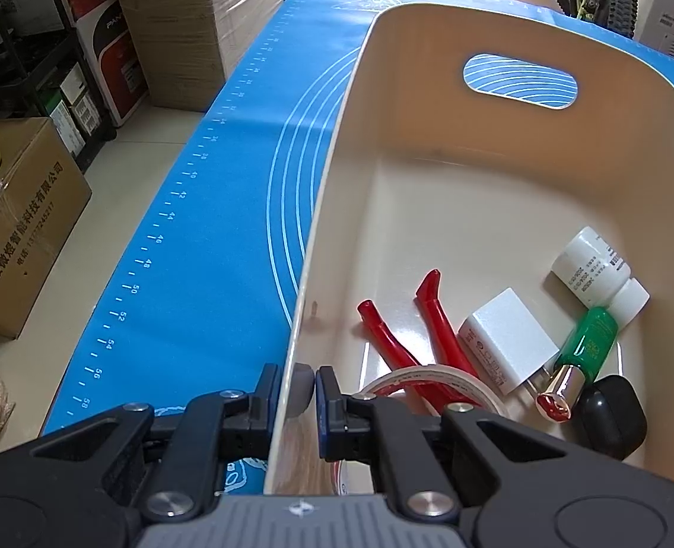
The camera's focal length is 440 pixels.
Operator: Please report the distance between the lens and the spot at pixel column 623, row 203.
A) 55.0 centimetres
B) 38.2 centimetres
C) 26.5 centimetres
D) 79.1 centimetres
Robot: C
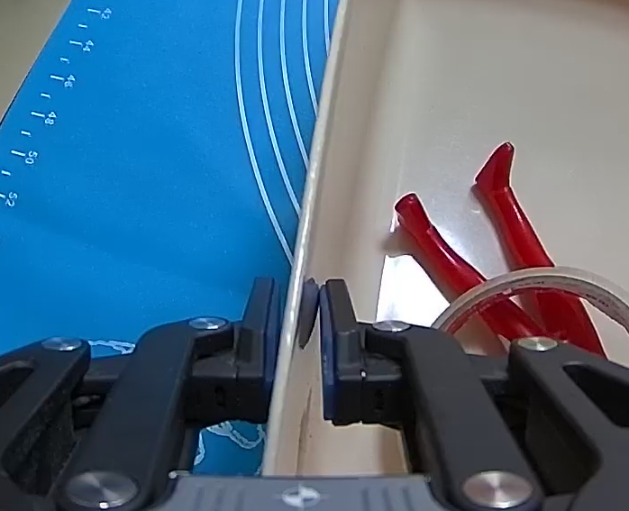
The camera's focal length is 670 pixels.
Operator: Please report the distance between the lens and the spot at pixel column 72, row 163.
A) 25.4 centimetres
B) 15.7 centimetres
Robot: A
